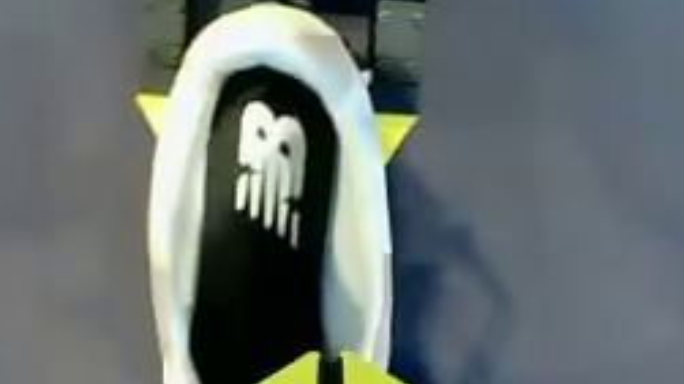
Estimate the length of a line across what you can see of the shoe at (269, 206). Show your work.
Physical size ~ 8.7 cm
Opposite edges: (147, 216), (384, 198)
Apparent size = sqrt((384 - 147)**2 + (216 - 198)**2) = 238 px
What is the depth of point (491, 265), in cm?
28.8
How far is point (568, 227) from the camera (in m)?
0.291
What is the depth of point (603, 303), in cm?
28.6
